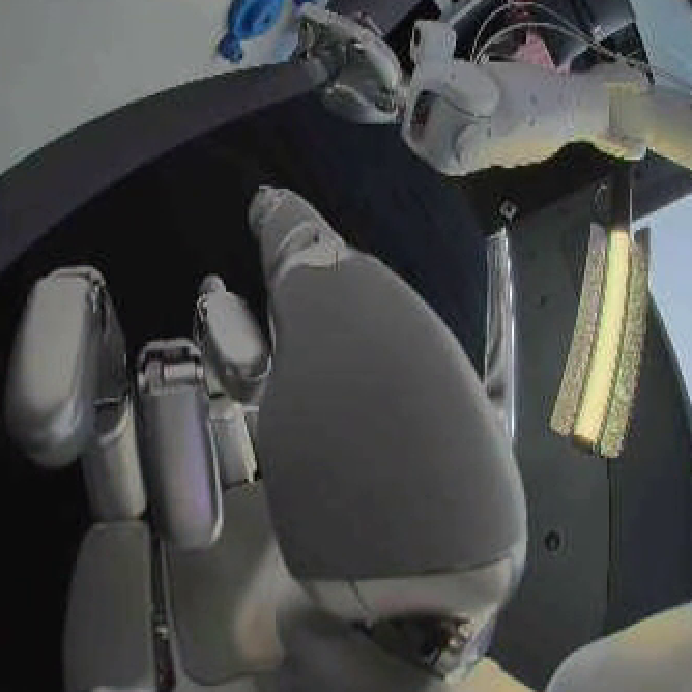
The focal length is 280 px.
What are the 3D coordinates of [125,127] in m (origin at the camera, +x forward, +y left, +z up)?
(0.173, 0.201, 0.162)

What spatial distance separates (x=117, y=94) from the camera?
128mm

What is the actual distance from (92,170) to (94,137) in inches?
1.62

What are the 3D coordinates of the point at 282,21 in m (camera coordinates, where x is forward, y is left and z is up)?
(0.223, 0.059, 0.290)

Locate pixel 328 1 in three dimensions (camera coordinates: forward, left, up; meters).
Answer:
(0.247, 0.006, 0.347)

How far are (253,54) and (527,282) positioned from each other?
266.2cm

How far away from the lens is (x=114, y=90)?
123 millimetres

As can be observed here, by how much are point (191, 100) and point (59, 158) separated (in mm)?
163

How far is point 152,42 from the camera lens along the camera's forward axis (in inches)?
4.66

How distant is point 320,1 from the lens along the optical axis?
234mm

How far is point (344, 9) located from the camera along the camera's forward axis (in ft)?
0.973

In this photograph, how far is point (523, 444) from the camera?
1590mm

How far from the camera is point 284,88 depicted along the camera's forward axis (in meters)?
0.415

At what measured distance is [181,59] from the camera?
15.8 centimetres

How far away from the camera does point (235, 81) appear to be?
10.75 inches
